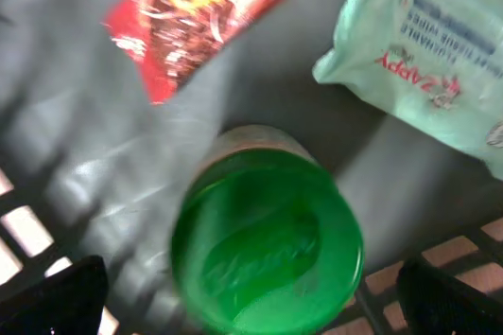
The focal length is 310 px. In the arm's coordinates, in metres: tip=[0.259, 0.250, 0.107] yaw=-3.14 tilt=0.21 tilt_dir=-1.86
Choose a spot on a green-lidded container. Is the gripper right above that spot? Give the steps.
Green-lidded container: pixel (267, 241)
Where the gripper would land: (245, 261)
Offset right in the image ≈ 0.007 m
Offset up in the image ≈ 0.007 m
Image right, in the arm's axes = (cos(yaw), sin(yaw)) = (cos(-3.14), sin(-3.14)) = (-1.000, -0.002)
Image up, in the arm's axes = (-sin(yaw), cos(yaw)) = (0.002, -1.000)
Move = offset right · image right + offset up · image up = 0.007 · (-1.000, -0.002) + 0.007 · (0.002, -1.000) = (-0.007, -0.007) m
Target = tip + move = (0.259, 0.250) + (-0.007, -0.007) = (0.252, 0.243) m
Distance to move = √((-0.007)² + (-0.007)²) = 0.010 m
Lined up (within 0.02 m)? 0.010 < 0.02, so yes
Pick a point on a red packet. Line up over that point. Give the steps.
Red packet: pixel (181, 31)
Where the gripper would land: (245, 261)
Offset right in the image ≈ -0.028 m
Offset up in the image ≈ 0.080 m
Image right, in the arm's axes = (cos(yaw), sin(yaw)) = (cos(-3.14), sin(-3.14)) = (-1.000, -0.002)
Image up, in the arm's axes = (-sin(yaw), cos(yaw)) = (0.002, -1.000)
Move = offset right · image right + offset up · image up = -0.028 · (-1.000, -0.002) + 0.080 · (0.002, -1.000) = (0.028, -0.080) m
Target = tip + move = (0.259, 0.250) + (0.028, -0.080) = (0.287, 0.170) m
Distance to move = √(0.028² + (-0.080)²) = 0.085 m
Already lined up (within 0.02 m)? 0.085 ≥ 0.02, so no
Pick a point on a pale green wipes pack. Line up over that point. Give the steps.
Pale green wipes pack: pixel (446, 80)
Where the gripper would land: (245, 261)
Offset right in the image ≈ 0.099 m
Offset up in the image ≈ 0.060 m
Image right, in the arm's axes = (cos(yaw), sin(yaw)) = (cos(-3.14), sin(-3.14)) = (-1.000, -0.002)
Image up, in the arm's axes = (-sin(yaw), cos(yaw)) = (0.002, -1.000)
Move = offset right · image right + offset up · image up = 0.099 · (-1.000, -0.002) + 0.060 · (0.002, -1.000) = (-0.099, -0.060) m
Target = tip + move = (0.259, 0.250) + (-0.099, -0.060) = (0.160, 0.190) m
Distance to move = √((-0.099)² + (-0.060)²) = 0.116 m
Already lined up (within 0.02 m)? 0.116 ≥ 0.02, so no
